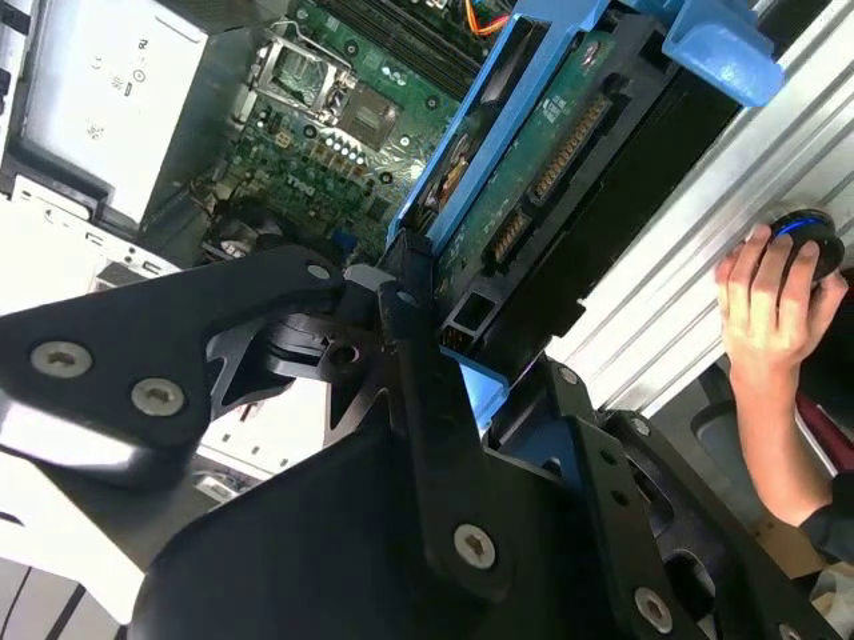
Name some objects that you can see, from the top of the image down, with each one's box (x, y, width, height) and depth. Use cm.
- green motherboard: [220, 0, 239, 261]; 46.6 cm
- silver metal box: [19, 0, 256, 227]; 30.0 cm
- green motherboard: [435, 32, 179, 277]; 11.0 cm

